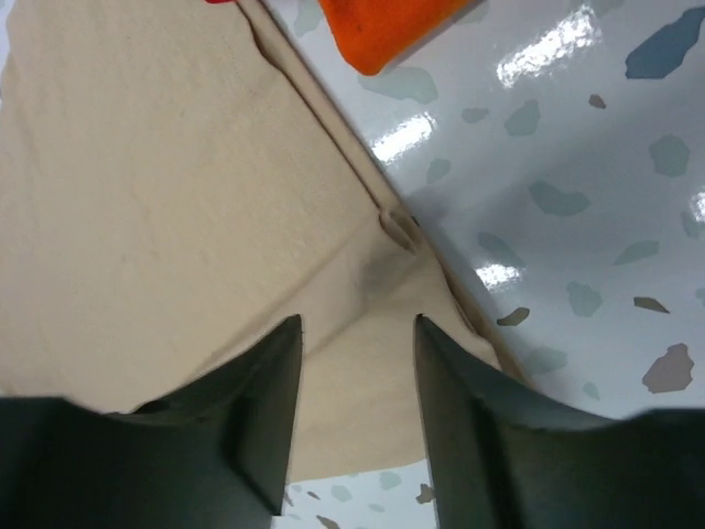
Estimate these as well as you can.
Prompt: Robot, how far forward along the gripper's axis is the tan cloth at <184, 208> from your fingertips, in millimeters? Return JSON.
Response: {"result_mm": 92}

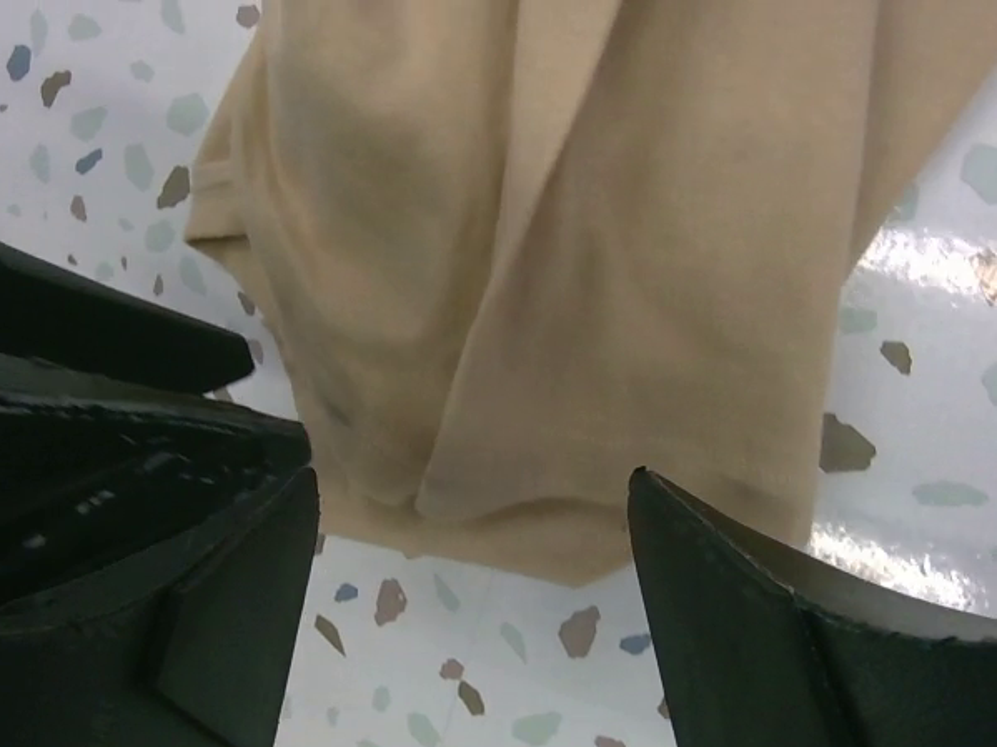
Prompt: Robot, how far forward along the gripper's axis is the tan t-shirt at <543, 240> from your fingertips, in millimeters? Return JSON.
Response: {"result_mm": 51}

